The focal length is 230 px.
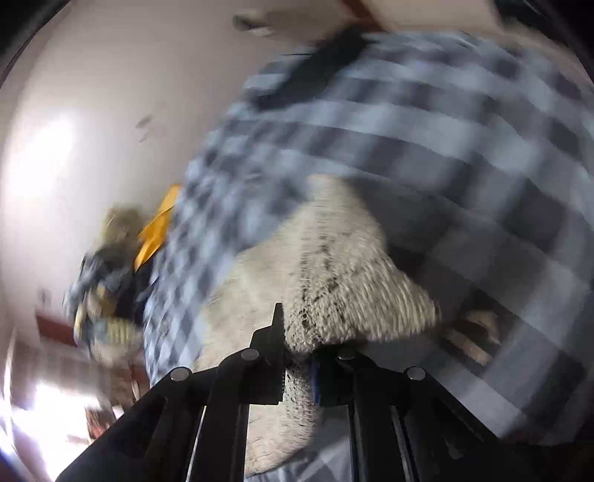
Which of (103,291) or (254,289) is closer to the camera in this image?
(254,289)

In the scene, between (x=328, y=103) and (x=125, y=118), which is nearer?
(x=328, y=103)

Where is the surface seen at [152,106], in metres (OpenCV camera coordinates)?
(-1.221, -1.244, 1.342)

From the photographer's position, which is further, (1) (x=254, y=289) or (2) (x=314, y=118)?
(2) (x=314, y=118)

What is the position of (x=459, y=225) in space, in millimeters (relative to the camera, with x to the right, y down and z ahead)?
(162, -28, 185)

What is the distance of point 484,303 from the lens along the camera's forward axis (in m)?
0.147

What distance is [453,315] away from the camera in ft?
0.541

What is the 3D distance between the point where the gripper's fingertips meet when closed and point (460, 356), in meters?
0.153

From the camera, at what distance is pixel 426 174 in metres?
0.225

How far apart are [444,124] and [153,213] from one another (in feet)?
7.084

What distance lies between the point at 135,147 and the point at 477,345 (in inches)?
87.87

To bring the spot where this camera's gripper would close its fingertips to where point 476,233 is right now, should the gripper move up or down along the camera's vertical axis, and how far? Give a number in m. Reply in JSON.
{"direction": "up", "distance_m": 0.055}

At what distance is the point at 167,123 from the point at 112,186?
72.6 cm

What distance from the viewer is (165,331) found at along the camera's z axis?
0.598m

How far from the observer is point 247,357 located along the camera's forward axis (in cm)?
7.4

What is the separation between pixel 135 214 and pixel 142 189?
0.766ft

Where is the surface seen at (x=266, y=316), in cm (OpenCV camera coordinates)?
(-2.5, 5.3, 18.6)

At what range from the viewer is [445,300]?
6.86 inches

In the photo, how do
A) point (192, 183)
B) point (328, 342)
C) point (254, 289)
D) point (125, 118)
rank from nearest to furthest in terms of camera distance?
point (328, 342)
point (254, 289)
point (192, 183)
point (125, 118)

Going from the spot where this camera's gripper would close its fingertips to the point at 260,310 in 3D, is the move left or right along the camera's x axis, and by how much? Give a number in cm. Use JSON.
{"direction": "left", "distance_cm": 3.3}

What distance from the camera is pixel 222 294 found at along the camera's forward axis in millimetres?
237

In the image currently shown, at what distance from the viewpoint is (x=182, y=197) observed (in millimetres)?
832

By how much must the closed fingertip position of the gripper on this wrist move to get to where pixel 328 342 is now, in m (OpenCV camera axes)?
(0.012, -0.001, -0.043)

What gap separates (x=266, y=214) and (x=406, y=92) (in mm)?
321

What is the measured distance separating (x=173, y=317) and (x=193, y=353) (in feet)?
0.612

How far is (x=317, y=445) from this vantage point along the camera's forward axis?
19.3 centimetres

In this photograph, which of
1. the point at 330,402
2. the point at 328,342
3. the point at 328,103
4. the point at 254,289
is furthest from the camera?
the point at 328,103
